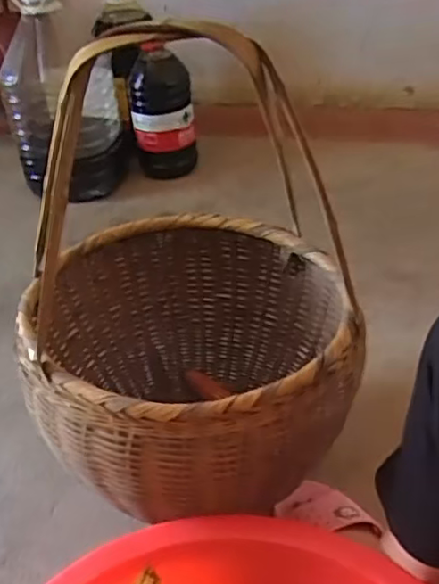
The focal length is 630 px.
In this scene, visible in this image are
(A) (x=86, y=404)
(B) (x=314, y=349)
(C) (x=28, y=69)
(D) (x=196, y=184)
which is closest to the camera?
(A) (x=86, y=404)

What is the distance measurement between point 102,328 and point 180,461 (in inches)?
14.79

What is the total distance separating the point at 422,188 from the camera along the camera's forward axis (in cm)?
155.6

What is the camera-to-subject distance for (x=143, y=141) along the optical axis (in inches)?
61.64

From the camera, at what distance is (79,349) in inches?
36.17

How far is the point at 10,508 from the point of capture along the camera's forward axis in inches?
33.85

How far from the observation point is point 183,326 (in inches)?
39.30

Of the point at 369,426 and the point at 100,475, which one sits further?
the point at 369,426

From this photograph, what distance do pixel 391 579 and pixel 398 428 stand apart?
304 millimetres

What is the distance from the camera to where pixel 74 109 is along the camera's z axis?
57.9cm

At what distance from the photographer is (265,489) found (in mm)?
678

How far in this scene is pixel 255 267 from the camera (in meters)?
0.943

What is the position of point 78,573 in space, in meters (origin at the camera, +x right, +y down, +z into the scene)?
(-0.148, 0.295, 0.621)

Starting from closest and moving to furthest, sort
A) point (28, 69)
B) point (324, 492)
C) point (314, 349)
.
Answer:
point (324, 492), point (314, 349), point (28, 69)

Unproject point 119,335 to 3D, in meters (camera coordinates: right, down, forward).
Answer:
(-0.158, 0.072, 0.966)

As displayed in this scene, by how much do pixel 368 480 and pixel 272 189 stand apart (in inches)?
35.56

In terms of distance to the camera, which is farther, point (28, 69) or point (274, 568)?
point (28, 69)

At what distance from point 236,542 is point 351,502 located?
0.204 metres

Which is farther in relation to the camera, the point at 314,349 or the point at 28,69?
the point at 28,69

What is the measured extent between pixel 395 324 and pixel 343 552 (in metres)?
0.579

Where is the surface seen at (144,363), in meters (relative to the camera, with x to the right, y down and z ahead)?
(-0.123, 0.118, 0.996)

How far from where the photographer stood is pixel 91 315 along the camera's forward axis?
3.031 feet

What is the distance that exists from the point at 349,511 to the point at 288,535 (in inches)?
5.85
